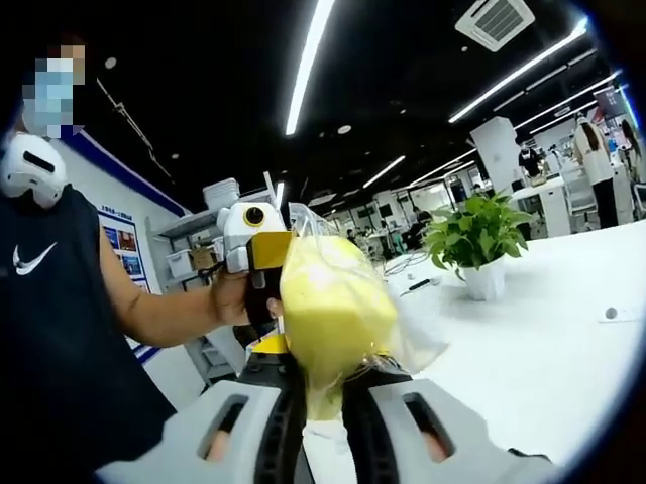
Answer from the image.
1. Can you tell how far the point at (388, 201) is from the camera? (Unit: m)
5.68 m
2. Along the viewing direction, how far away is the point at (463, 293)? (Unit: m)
0.64 m
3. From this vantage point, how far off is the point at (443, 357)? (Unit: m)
0.39 m
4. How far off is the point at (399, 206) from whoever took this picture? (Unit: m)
5.55 m
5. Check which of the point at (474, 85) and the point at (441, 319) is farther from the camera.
the point at (474, 85)
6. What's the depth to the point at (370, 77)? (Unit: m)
2.07 m
